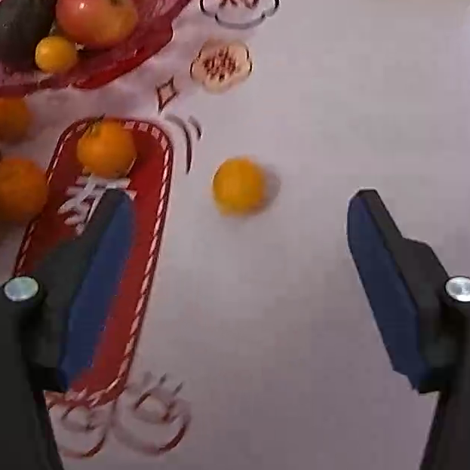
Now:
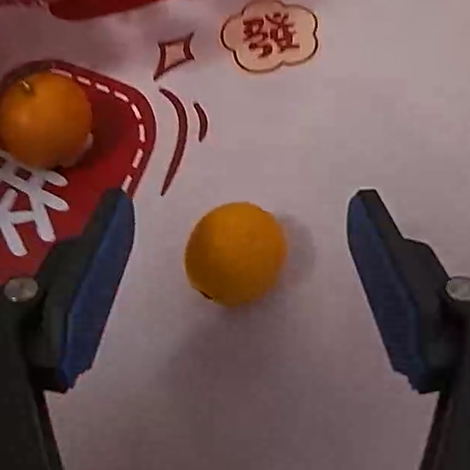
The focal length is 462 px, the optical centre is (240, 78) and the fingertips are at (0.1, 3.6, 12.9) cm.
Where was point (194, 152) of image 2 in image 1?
[198, 146]
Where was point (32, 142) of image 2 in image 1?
[104, 162]
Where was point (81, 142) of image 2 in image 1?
[131, 157]
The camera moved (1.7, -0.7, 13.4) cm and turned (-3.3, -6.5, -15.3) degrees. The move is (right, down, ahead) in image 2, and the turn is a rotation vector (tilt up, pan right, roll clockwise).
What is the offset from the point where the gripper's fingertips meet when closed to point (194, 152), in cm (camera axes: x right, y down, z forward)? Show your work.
In image 1: (198, 146)
Lens distortion: small
With the camera's turn undone = (198, 146) rotated by (3.3, 6.5, 15.3) degrees = (237, 113)
Shift in x = 237 - 194 = 43 px
Pixels from centre = 237 - 240 = -3 px
Depth = (focal length * move right - pixels from centre * move ahead) / shift = (462 * 1.7 - (-3) * 13.4) / 43 = (785.4 - (-40.2)) / 43 = 825.6 / 43 = 19.2 cm
Right of the camera = (x - centre x) * depth / focal length = (194 - 240) * 19.2 / 462 = -1.9 cm
Down from the camera = (y - centre y) * depth / focal length = (152 - 78) * 19.2 / 462 = 3.1 cm
From the fingertips = (right, down, depth) - fingertips = (-1.9, 3.1, 19.2) - (0.1, 3.6, 12.9) = (-2.0, -0.5, 6.3) cm
Would the fingertips close on that exact spot? no
